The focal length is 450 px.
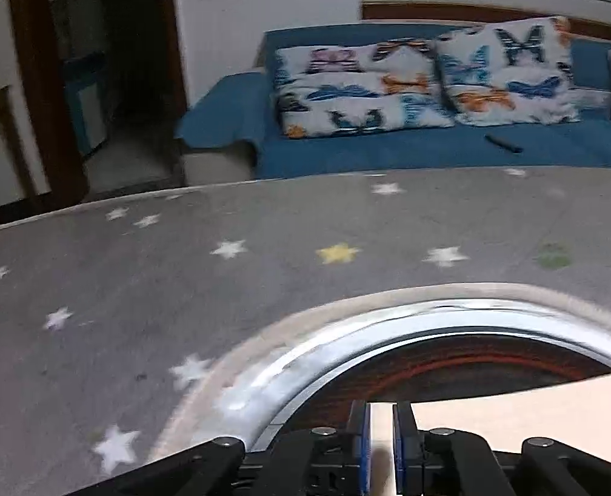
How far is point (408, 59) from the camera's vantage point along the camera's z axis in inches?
64.05

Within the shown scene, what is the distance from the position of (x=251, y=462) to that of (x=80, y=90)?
3.29m

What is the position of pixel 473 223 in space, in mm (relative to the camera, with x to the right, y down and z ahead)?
(128, -21, 331)

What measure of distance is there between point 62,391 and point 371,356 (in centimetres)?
18.3

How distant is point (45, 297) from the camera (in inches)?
12.41

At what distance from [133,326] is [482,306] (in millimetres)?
218

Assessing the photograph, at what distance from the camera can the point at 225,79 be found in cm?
161.7

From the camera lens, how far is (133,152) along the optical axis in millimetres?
2814

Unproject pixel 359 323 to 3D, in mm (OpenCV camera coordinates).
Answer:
(30, 43, 253)

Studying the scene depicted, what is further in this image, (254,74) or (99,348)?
(254,74)

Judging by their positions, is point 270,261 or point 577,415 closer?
point 577,415

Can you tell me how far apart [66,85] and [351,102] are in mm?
2083

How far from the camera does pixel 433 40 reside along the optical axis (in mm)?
1640

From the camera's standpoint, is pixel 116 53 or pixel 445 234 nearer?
pixel 445 234

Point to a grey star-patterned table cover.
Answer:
(74, 264)

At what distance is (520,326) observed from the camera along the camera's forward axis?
23.3cm

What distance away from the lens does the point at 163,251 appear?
0.35 metres

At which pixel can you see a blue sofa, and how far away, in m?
(438, 149), 1.347 m

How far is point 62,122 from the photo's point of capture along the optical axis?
7.018 feet
